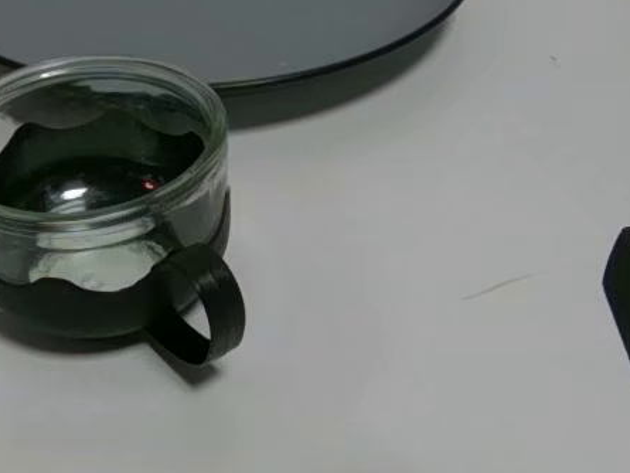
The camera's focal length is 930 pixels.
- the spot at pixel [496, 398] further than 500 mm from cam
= No.
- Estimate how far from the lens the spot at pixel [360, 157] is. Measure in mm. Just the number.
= 320
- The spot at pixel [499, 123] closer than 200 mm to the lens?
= No.
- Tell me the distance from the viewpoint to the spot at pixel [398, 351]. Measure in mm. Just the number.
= 251
